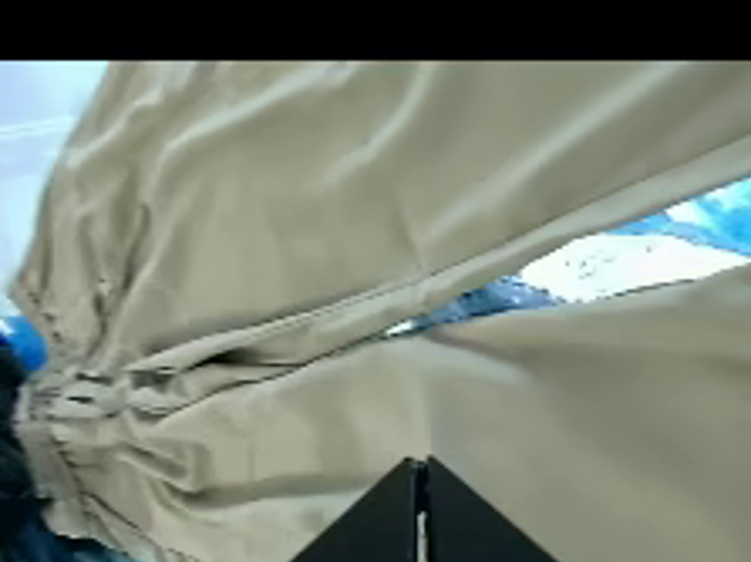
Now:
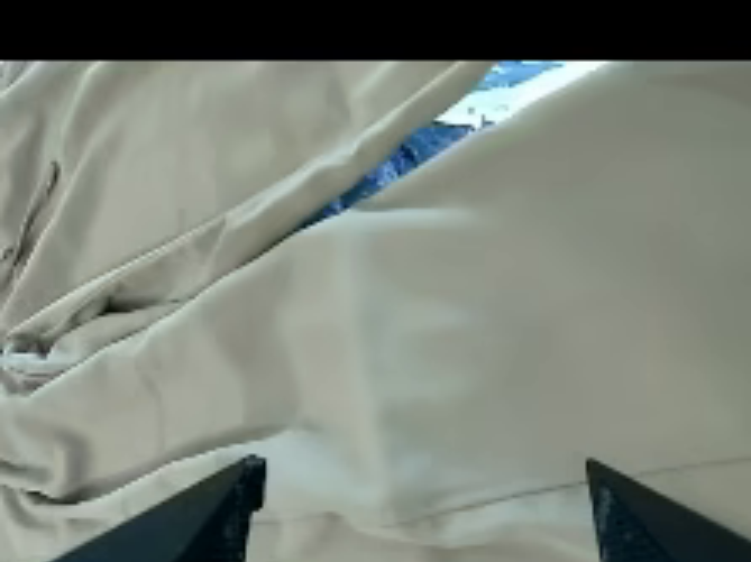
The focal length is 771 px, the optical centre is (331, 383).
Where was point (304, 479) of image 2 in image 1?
hidden
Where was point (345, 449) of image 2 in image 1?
hidden
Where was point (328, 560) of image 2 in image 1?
out of view
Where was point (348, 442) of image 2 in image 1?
hidden
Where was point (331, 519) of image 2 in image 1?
out of view
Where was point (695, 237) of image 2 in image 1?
[661, 447]
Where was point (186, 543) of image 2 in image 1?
on the gripper
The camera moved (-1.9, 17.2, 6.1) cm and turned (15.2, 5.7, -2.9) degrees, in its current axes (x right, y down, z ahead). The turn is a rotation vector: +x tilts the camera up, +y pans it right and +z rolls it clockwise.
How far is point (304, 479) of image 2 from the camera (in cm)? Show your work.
In image 1: hidden, so can't triangulate
Estimated depth ≈ 39.4 cm
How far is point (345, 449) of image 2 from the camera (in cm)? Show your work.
In image 1: hidden, so can't triangulate
Estimated depth ≈ 37.2 cm
